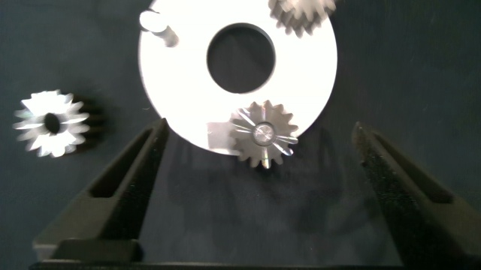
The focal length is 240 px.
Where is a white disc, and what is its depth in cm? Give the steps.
Pixel: (196, 105)
Opposite edges: (142, 77), (334, 77)
Apparent span = 334 - 142 = 192 px
Actual span ~ 13.6 cm
Depth = focal length * actual span / apparent span = 240 * 13.6 / 192 = 17.0 cm
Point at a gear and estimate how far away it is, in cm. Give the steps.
Pixel: (263, 130)
Opposite edges: (234, 144), (290, 125)
Apparent span = sqrt((290 - 234)**2 + (144 - 125)**2) = 59 px
Actual span ~ 3.3 cm
Depth = focal length * actual span / apparent span = 240 * 3.3 / 59 = 13.4 cm
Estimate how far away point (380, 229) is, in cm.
19.2
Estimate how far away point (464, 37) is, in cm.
18.6
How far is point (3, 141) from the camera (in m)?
0.176
